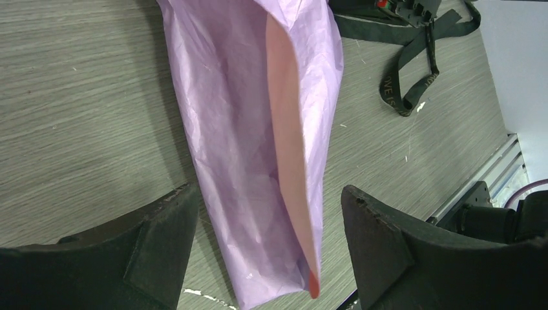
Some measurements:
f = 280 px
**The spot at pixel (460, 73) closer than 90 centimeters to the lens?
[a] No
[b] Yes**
[b]

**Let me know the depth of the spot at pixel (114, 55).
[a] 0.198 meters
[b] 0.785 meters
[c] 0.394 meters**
[a]

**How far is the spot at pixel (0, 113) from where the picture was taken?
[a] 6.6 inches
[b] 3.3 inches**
[a]

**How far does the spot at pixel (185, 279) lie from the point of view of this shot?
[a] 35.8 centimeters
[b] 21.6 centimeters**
[b]

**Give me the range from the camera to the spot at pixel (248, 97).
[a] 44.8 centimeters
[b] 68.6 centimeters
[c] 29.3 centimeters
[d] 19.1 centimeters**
[d]

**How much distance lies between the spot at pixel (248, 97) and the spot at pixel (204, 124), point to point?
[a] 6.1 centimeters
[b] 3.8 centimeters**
[b]

